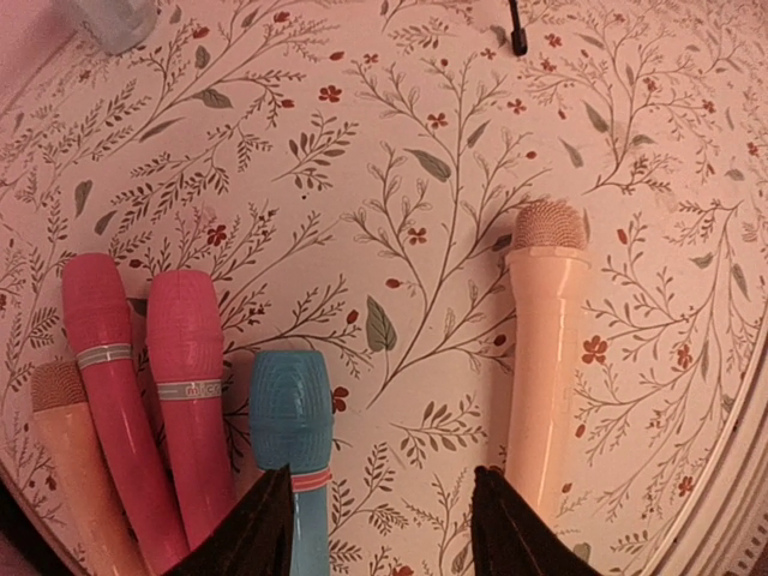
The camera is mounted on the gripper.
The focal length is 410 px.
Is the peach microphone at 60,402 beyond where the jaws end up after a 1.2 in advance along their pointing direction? Yes
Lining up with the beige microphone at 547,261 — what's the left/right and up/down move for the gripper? 3.4 in right / 0.4 in up
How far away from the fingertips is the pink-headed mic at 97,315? 7.8 in
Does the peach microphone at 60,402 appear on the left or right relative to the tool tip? Left
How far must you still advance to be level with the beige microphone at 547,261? 4.8 in
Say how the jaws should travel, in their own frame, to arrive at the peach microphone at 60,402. 7.4 in left / 2.2 in down / 2.8 in forward
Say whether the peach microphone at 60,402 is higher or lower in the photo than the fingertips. Higher
